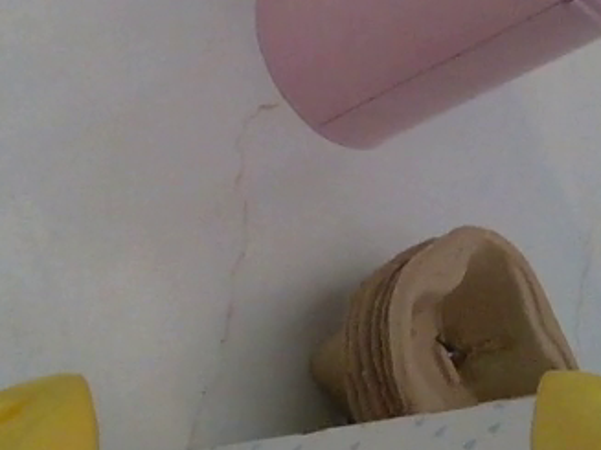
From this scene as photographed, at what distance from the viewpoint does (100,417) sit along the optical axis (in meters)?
0.239

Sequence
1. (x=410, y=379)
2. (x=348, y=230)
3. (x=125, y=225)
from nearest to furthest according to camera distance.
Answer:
1. (x=410, y=379)
2. (x=125, y=225)
3. (x=348, y=230)

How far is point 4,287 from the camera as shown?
22.9cm

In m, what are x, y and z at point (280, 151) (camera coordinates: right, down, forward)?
(-0.009, -0.033, 0.325)

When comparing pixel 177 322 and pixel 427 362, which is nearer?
pixel 177 322

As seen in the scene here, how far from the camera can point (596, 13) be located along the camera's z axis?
25.3 cm

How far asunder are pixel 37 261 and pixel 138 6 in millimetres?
117

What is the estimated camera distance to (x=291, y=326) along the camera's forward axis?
0.302m

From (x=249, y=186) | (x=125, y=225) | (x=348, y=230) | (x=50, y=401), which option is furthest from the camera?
(x=348, y=230)

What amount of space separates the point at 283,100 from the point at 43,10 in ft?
0.384

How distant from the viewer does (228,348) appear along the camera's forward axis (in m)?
0.280

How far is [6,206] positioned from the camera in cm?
23.5

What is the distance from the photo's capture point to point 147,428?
24.9cm

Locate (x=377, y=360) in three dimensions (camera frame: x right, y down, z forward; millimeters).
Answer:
(25, 44, 244)

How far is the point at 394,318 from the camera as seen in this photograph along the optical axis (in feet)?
0.806

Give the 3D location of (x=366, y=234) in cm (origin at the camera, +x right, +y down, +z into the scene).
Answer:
(3.2, 0.4, 34.9)

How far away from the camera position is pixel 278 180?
12.56 inches

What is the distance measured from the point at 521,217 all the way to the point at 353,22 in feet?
0.680

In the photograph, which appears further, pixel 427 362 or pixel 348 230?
pixel 348 230

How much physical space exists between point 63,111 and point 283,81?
0.111 metres

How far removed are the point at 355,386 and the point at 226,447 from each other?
0.047 m

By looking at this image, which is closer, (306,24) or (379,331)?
(379,331)

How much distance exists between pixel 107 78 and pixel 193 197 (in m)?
0.057
